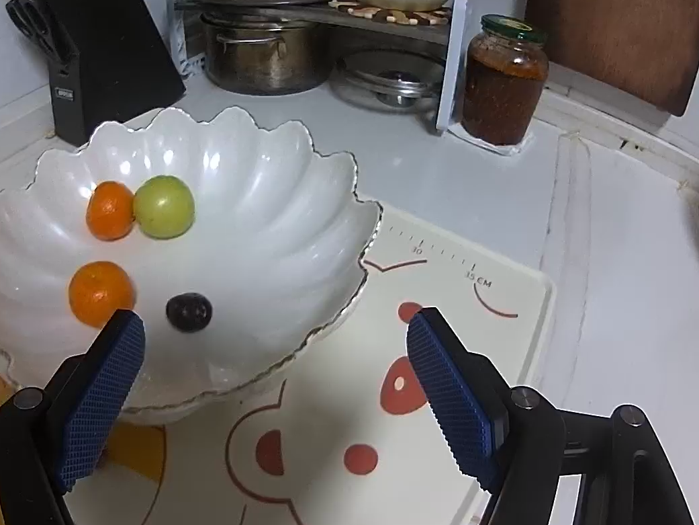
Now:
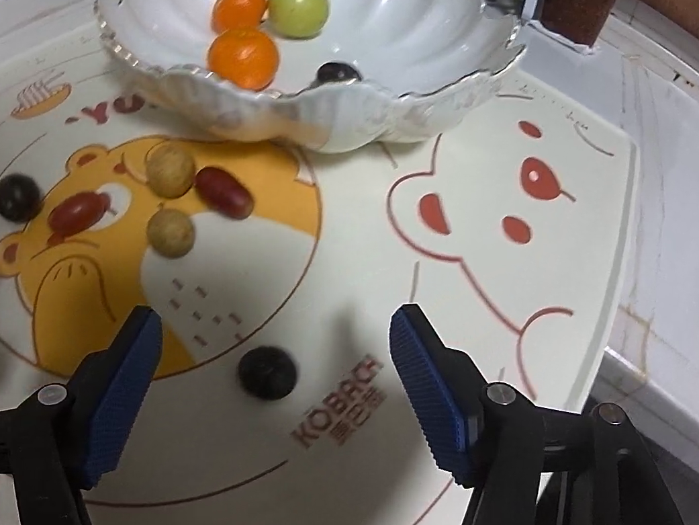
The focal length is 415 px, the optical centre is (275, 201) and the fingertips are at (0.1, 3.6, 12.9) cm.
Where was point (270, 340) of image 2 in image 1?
out of view
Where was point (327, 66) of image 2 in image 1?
[174, 301]
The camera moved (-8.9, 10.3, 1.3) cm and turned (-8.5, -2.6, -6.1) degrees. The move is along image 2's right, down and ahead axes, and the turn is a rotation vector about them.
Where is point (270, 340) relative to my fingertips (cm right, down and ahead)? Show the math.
Match in image 1: out of view, so can't triangulate
Estimated depth ≈ 15.9 cm
Right of the camera ≈ -0.2 cm
Down from the camera ≈ 5.5 cm
Offset = (right, down, depth) - fingertips = (-0.2, 5.5, 15.9) - (0.1, 3.6, 12.9) = (-0.3, 1.9, 3.0) cm
Would the fingertips close on that exact spot? no
